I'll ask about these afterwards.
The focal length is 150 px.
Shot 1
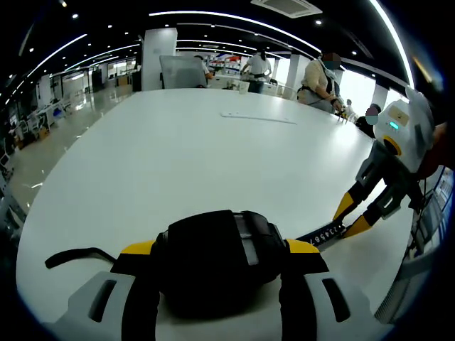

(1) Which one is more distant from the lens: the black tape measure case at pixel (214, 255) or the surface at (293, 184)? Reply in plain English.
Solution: Farther: the surface at (293, 184)
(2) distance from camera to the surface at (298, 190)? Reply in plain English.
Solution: It's roughly 9.0 inches from the lens.
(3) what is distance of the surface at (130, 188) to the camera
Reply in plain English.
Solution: About 7.3 inches from the camera.
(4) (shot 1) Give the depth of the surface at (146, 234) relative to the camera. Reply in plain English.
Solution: I'd estimate 5.5 inches.
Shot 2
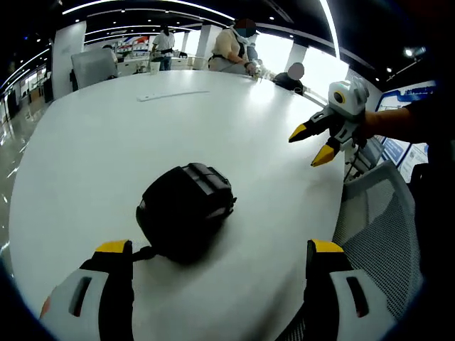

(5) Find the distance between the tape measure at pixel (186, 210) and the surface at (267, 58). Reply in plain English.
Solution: 226.3 inches or so.
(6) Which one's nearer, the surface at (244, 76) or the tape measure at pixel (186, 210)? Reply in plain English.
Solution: That would be the tape measure at pixel (186, 210).
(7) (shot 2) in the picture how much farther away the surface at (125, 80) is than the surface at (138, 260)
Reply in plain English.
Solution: Just about 18.8 inches.
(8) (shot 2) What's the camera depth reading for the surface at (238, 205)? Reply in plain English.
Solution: Somewhere near 8.0 inches.
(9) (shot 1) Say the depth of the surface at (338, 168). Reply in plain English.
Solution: The camera is 12.4 inches from the surface at (338, 168).
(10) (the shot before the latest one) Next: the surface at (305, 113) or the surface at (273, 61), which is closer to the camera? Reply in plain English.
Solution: The surface at (305, 113) is closest.
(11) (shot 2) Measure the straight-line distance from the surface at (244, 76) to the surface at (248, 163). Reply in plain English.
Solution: roughly 58.0 inches
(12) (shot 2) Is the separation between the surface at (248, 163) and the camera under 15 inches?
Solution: yes
